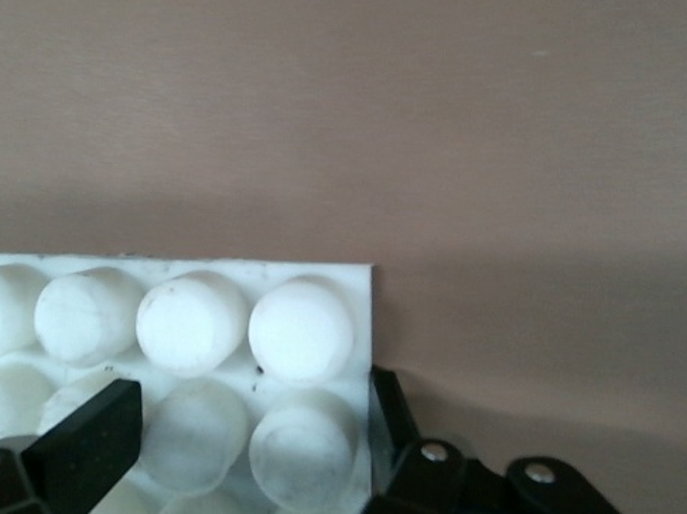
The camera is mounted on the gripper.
Prompt: In the wrist image, what vertical offset does the block @ <246, 353> have from the end effector's pointing axis?
Response: up by 16 mm

Prompt: How much do the fingers need to go left or right to get in line with the block @ <246, 353>?
Response: left by 2 mm

